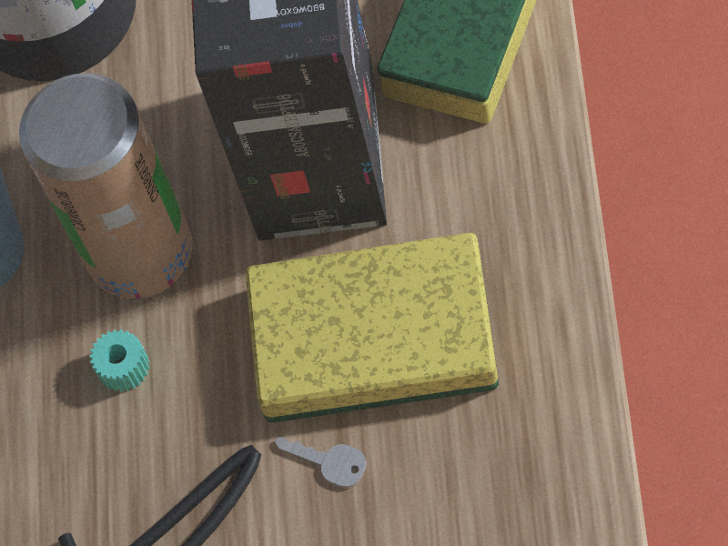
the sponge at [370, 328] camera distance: 107.3 centimeters
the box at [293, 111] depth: 101.4 centimeters
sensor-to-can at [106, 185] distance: 101.3 centimeters
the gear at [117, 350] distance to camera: 110.1 centimeters
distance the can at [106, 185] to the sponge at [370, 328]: 14.4 centimeters
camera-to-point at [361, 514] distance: 106.2 centimeters
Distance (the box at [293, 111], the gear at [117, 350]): 16.3 centimeters
